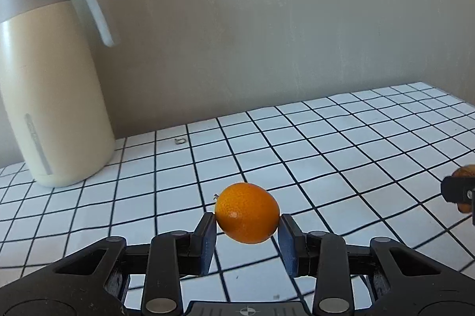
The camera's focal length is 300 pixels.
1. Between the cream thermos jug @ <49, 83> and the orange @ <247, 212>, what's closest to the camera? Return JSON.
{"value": "orange"}
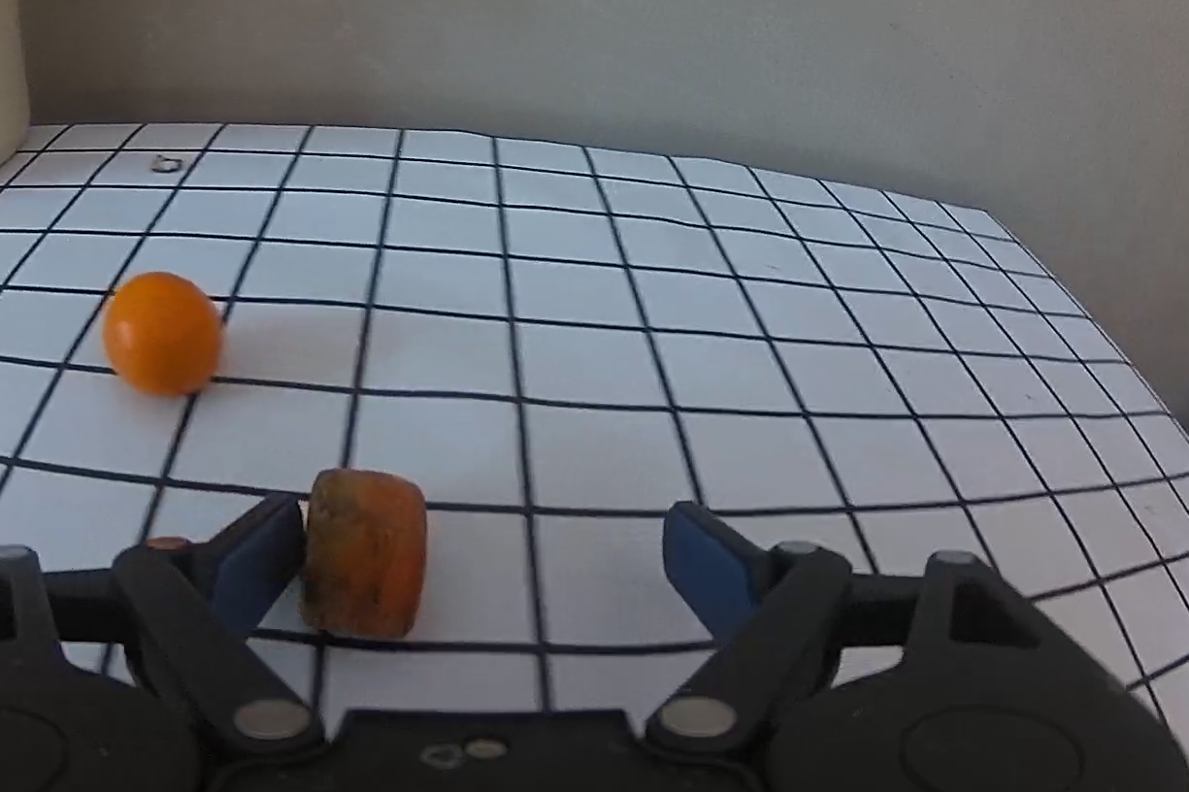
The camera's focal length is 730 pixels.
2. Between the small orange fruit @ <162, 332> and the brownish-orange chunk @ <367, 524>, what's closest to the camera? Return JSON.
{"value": "brownish-orange chunk"}
